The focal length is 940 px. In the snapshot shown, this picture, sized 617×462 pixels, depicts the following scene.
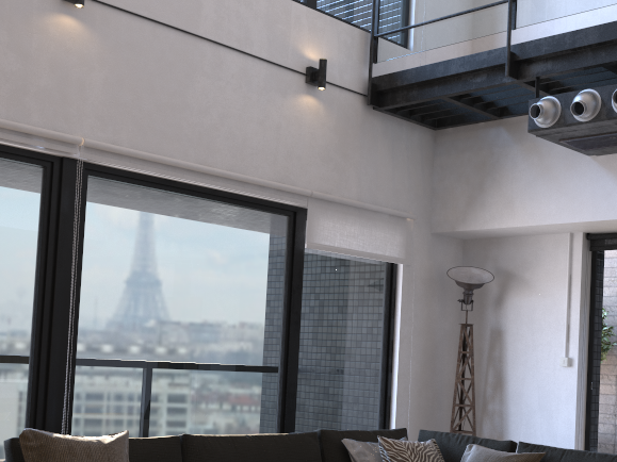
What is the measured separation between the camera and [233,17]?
563 centimetres

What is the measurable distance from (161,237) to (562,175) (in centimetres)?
261

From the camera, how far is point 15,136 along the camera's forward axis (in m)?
4.59

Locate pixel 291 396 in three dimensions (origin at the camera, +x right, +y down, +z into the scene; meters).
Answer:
(-0.11, 1.03, 5.83)

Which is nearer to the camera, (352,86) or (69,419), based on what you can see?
(69,419)

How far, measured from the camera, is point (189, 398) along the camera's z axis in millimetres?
5322

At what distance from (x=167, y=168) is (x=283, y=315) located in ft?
4.09

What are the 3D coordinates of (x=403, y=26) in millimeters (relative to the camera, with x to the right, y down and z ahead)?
(617, -1325, 6258)

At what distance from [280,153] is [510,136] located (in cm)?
166

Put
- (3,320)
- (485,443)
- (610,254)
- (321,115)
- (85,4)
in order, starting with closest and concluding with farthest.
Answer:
(3,320) < (85,4) < (485,443) < (321,115) < (610,254)

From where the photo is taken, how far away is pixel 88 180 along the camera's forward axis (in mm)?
4969

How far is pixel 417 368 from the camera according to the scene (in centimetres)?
662

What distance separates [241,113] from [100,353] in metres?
1.65

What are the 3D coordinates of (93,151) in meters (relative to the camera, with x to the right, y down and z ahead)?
(-1.10, -0.40, 4.89)

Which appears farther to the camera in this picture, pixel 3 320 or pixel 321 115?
pixel 321 115

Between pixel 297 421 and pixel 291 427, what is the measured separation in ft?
0.33

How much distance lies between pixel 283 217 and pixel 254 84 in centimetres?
83

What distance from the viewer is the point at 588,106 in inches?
203

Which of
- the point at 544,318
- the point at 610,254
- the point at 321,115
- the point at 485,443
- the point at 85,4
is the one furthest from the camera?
the point at 610,254

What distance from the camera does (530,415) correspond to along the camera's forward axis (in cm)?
646

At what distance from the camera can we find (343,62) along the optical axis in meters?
6.26

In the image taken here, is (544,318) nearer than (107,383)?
No

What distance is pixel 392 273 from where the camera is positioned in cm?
658
